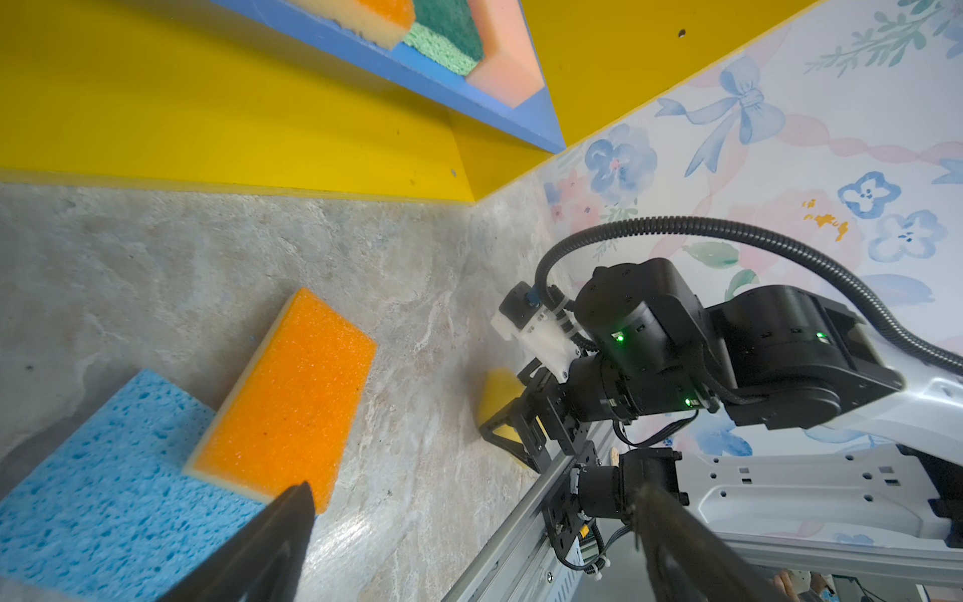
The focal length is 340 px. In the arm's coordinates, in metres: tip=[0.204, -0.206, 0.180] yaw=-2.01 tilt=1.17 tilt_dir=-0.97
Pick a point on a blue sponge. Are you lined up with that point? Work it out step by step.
Blue sponge: at (108, 525)
Where the gripper would land if it went straight down: (260, 497)
Offset right in the picture ~ -0.052 m
Offset up in the picture ~ -0.009 m
Picture right, in the arm's axes = (cos(yaw), sin(yaw)) = (cos(-2.01), sin(-2.01)) = (-0.425, -0.905)
Picture up, in the arm's axes = (-sin(yaw), cos(yaw)) = (0.905, -0.425)
Move = offset right * picture right + offset up * picture up = -0.052 * (-0.425, -0.905) + (-0.009) * (0.905, -0.425) = (0.014, 0.051) m
New position = tip + move = (0.204, -0.206) + (0.014, 0.051) = (0.218, -0.155) m
Length of the move = sqrt(0.014**2 + 0.051**2) = 0.053 m
Lined up (within 0.02 m)? 0.053 >= 0.02, so no
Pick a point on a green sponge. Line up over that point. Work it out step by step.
Green sponge: at (443, 36)
Where the gripper would land if it went straight down: (260, 497)
Offset right in the picture ~ -0.012 m (measured in the arm's xy plane; from this camera angle, the point appears right of the landing spot)
Offset up in the picture ~ 0.203 m
Picture right, in the arm's axes = (cos(yaw), sin(yaw)) = (cos(-2.01), sin(-2.01)) = (-0.425, -0.905)
Picture up, in the arm's axes = (-sin(yaw), cos(yaw)) = (0.905, -0.425)
Move = offset right * picture right + offset up * picture up = -0.012 * (-0.425, -0.905) + 0.203 * (0.905, -0.425) = (0.189, -0.075) m
New position = tip + move = (0.204, -0.206) + (0.189, -0.075) = (0.393, -0.281) m
Length of the move = sqrt(0.189**2 + (-0.075)**2) = 0.203 m
Lined up before moving (within 0.02 m)? 0.203 >= 0.02, so no
